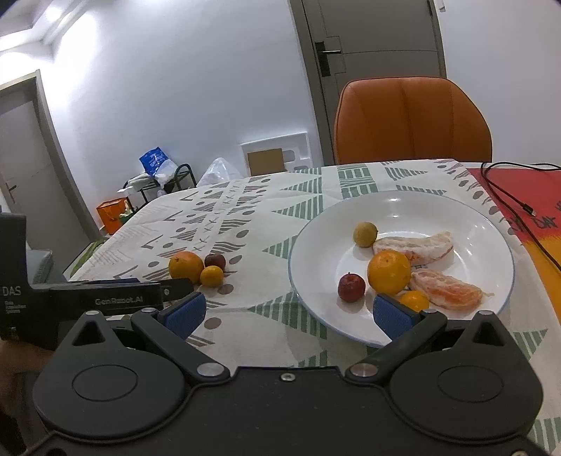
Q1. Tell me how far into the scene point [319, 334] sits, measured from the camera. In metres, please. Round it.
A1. I'd say 0.2 metres.

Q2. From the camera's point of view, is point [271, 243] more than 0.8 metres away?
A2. no

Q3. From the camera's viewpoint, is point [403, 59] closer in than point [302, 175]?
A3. no

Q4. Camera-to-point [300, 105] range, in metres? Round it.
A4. Roughly 1.5 metres.

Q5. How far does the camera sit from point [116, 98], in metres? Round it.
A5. 1.6 metres, roughly.

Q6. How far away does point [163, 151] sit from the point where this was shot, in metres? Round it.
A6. The depth is 1.9 metres.

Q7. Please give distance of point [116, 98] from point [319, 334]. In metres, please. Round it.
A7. It comes to 2.4 metres.

